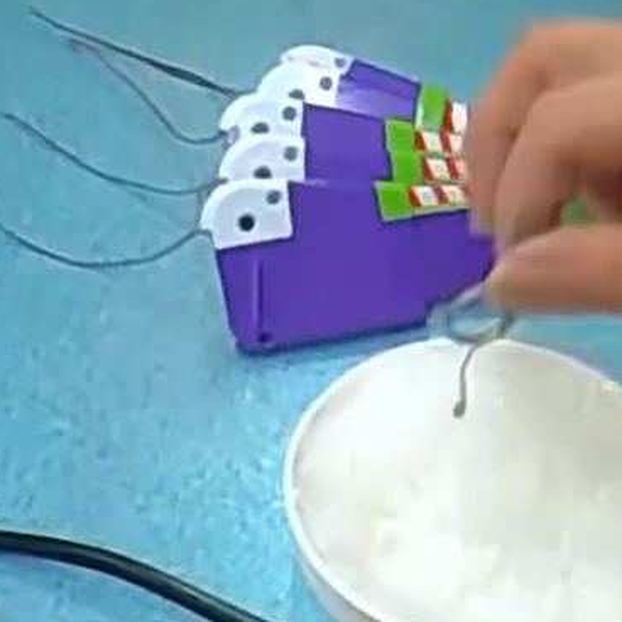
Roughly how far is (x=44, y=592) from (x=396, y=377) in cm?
11.5

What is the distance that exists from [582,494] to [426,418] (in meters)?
0.049

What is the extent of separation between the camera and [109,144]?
1.595 ft

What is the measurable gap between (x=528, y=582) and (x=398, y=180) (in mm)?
141

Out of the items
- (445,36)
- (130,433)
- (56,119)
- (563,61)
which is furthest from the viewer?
(445,36)

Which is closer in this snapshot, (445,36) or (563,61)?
(563,61)

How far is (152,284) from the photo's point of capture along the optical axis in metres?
0.435

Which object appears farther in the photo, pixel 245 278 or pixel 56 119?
pixel 56 119

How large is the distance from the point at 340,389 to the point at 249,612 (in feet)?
0.224

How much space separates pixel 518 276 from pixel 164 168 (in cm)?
21.0

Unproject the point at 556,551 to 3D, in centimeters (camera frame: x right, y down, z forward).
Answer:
(6.7, 6.5, 34.3)

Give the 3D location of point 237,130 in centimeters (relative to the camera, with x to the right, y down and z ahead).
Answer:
(-2.4, -6.0, 44.1)

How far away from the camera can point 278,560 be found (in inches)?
13.94

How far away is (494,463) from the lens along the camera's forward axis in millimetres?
356

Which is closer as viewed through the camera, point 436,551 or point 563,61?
point 563,61

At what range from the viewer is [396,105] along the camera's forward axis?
0.455m

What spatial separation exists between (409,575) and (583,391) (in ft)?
0.243

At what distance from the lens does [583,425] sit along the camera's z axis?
0.358 m

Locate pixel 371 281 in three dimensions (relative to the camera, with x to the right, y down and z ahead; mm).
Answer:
(19, -9, 409)

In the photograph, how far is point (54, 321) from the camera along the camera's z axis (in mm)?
425

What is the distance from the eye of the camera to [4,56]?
530mm

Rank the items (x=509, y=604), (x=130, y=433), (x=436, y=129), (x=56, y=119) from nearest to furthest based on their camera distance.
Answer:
(x=509, y=604) → (x=130, y=433) → (x=436, y=129) → (x=56, y=119)

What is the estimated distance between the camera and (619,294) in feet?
0.944
